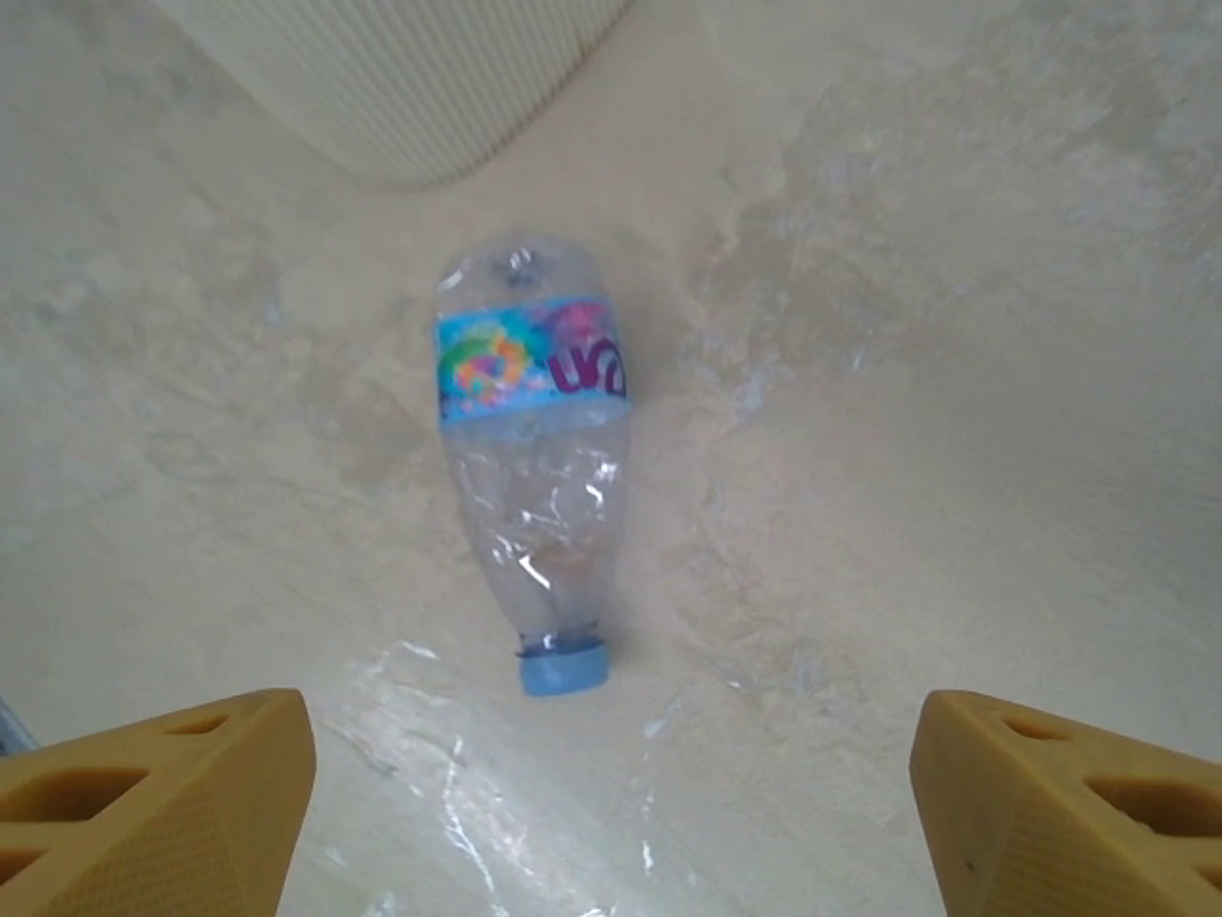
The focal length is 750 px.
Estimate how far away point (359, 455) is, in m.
0.33
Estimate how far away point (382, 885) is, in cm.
28.8
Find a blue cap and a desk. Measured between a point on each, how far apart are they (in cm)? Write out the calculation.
Blue cap: at (564, 669), depth ≈ 25.8 cm
Desk: at (955, 383), depth ≈ 28.3 cm
Offset in the image plane ≈ 17.8 cm
Depth offset = 28.3 - 25.8 = 2.5 cm
Distance = √(offset in the image plane² + depth offset²) = √(17.8² + 2.5²) = 18.0 cm
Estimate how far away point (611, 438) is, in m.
0.27
